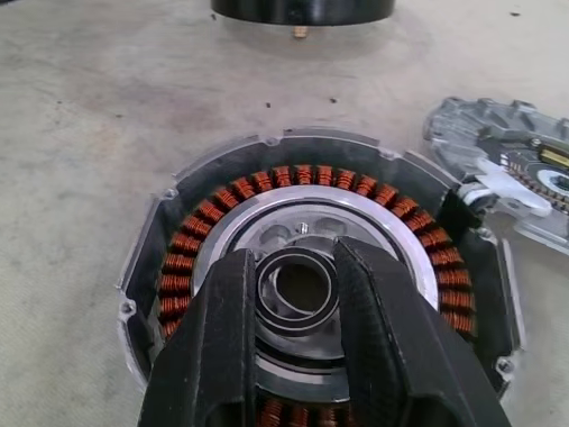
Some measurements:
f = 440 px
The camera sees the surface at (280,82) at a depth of 19 cm.
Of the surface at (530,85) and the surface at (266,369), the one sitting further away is the surface at (530,85).
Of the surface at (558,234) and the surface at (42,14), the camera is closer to the surface at (558,234).
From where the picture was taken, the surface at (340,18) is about 17 cm away.
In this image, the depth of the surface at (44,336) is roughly 11 cm.
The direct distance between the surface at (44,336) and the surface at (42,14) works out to 18 cm.
